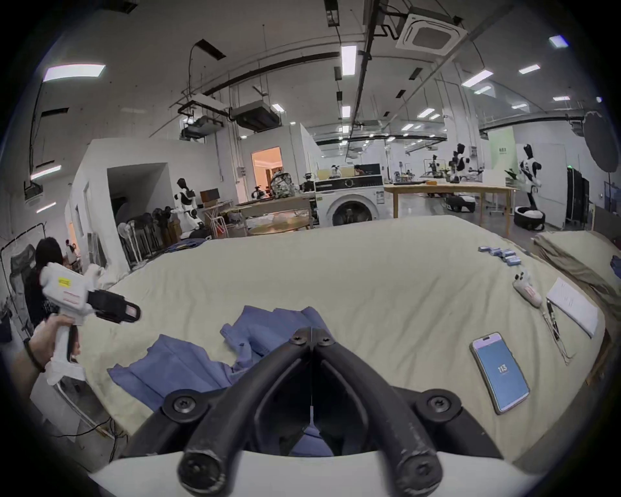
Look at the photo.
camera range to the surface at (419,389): 0.181 metres.
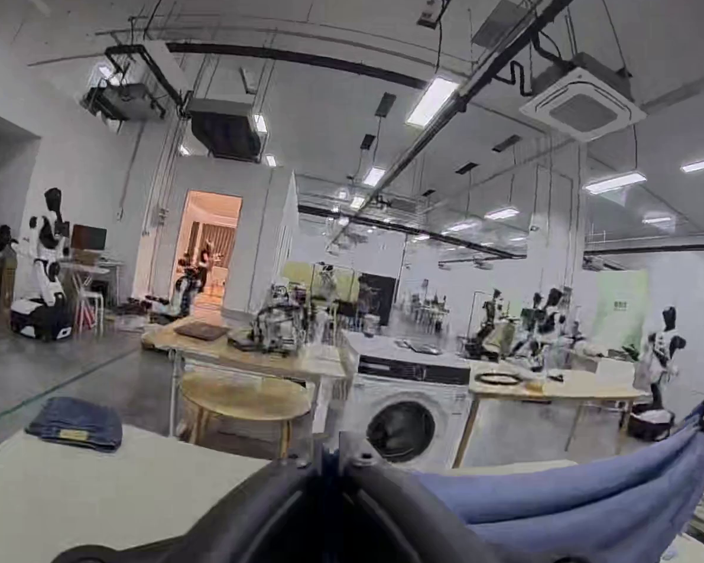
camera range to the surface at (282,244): 6.796 metres.
